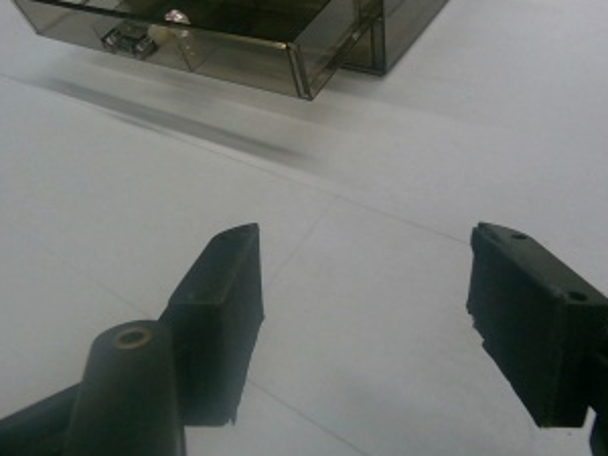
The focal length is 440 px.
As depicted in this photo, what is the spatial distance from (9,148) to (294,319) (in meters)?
0.23

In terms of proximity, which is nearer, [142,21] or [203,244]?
[203,244]

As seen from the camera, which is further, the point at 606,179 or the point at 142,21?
the point at 142,21

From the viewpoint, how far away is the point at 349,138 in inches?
9.31

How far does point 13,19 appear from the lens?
423mm

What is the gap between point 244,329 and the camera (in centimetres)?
8.6

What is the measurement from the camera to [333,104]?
10.18 inches

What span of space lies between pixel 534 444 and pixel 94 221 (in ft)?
0.70

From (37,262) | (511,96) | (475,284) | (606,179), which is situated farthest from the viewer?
(511,96)

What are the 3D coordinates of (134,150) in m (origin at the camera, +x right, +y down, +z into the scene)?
(-0.098, -0.045, 0.261)

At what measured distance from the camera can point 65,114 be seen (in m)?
0.30

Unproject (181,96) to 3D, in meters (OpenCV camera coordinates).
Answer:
(-0.079, -0.086, 0.292)

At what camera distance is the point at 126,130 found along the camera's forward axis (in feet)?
0.90

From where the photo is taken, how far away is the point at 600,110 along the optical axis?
218 mm

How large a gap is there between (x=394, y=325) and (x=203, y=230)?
101 mm

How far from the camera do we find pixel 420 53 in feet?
0.91

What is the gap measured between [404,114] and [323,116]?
0.05 m

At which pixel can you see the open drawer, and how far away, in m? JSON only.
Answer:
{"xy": [203, 37], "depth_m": 0.217}
